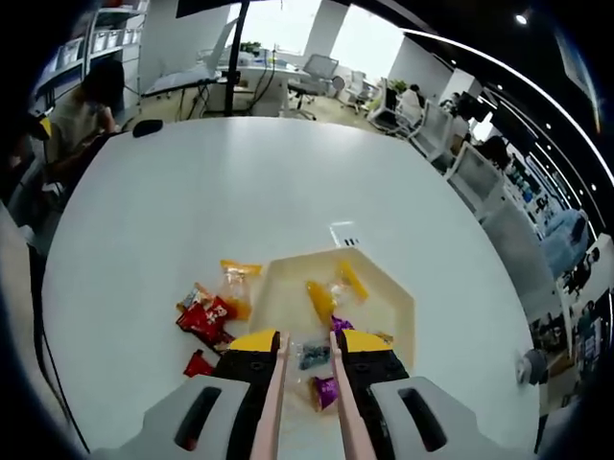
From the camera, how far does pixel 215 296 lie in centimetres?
21.4

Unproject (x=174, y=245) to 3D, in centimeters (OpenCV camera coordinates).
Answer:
(-18.8, 1.2, 23.5)

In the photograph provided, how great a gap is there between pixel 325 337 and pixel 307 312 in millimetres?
39

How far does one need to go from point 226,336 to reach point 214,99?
2.869 metres

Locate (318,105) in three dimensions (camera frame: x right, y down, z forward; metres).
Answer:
(0.134, -2.392, 3.149)

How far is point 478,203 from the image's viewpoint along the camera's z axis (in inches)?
45.24

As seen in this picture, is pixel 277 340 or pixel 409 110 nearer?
pixel 277 340

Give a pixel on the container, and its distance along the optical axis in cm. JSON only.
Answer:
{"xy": [403, 307], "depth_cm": 24.2}

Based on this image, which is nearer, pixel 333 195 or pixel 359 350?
pixel 359 350

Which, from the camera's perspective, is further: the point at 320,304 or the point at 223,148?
the point at 223,148

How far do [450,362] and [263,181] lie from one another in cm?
46.0

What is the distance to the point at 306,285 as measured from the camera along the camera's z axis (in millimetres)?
246

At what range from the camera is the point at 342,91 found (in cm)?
358.2

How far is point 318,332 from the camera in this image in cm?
20.4

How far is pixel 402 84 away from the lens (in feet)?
8.827

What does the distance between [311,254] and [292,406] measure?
182mm

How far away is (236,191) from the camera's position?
12.78 inches

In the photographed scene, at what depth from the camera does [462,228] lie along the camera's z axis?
47.8 cm
